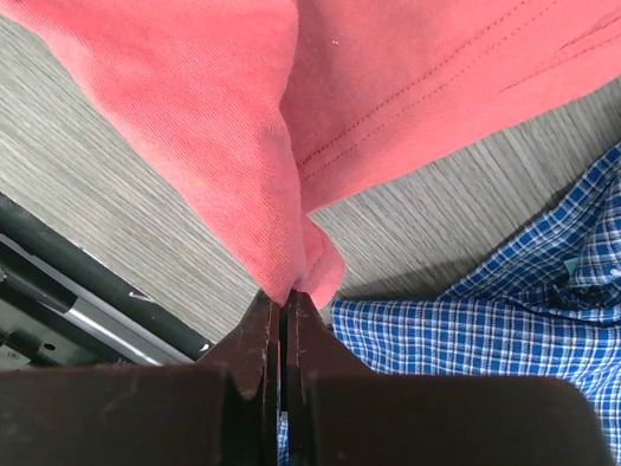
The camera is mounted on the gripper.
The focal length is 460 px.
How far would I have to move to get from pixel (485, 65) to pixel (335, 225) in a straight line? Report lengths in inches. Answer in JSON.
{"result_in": 3.3}
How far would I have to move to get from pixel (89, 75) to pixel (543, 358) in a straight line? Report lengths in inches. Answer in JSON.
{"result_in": 7.5}
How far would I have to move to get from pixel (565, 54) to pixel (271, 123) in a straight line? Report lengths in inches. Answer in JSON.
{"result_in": 3.8}
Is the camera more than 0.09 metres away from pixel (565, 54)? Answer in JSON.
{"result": true}
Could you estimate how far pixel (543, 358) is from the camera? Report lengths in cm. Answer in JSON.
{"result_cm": 18.1}
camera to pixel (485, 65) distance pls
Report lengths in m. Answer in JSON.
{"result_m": 0.150}
